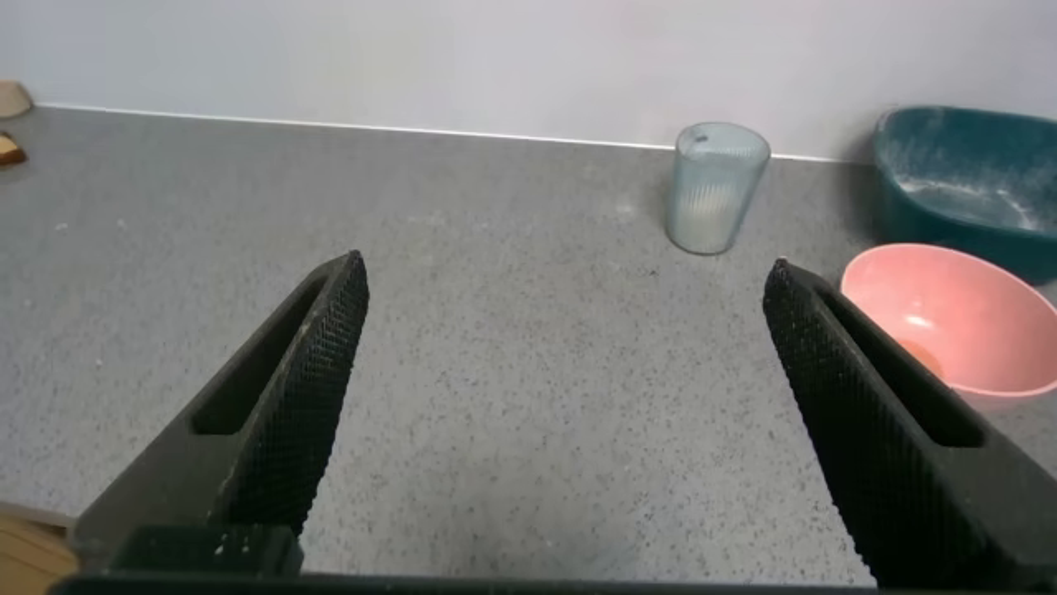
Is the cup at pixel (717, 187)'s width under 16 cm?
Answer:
yes
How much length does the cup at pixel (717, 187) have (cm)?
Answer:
13 cm
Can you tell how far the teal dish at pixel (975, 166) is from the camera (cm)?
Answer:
58 cm
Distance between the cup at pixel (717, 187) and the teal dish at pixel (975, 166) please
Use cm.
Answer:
33 cm
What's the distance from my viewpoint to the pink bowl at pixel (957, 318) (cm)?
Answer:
43 cm
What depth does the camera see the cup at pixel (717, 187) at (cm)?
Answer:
49 cm
